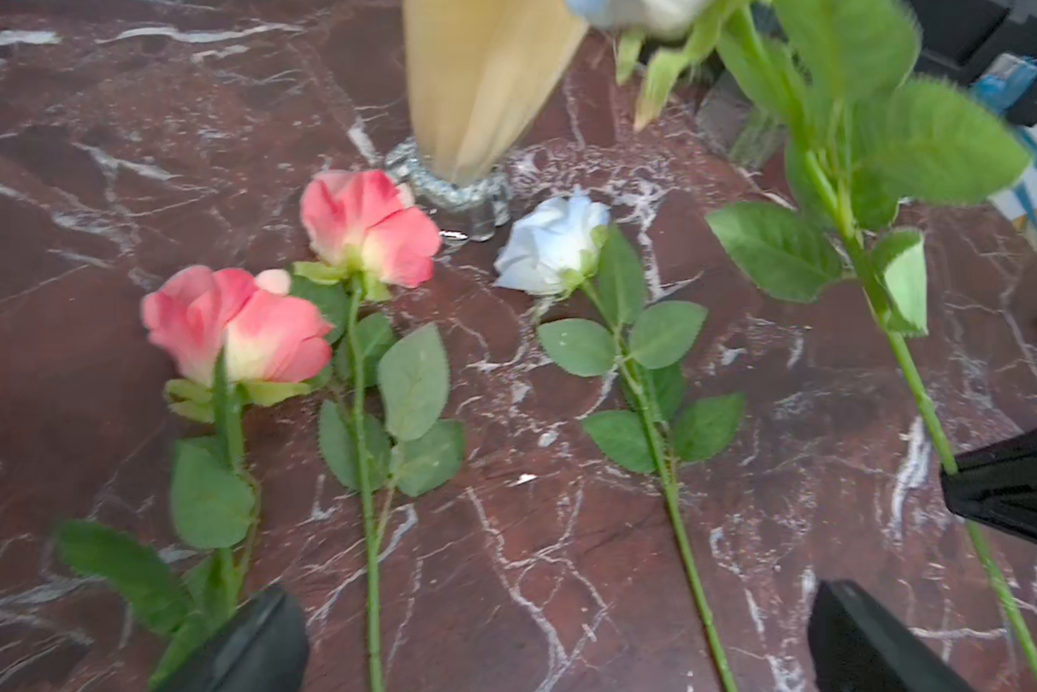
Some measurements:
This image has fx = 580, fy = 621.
Operator: What width must the gripper clear to close on the pink rose at (373, 234)? (Unit: m)
Robot: 0.055
Operator: what is distance of the pink rose at (373, 234) to the camera
(Unit: m)
Robot: 0.327
Operator: how long is the pink rose at (373, 234)
(Unit: m)
Robot: 0.080
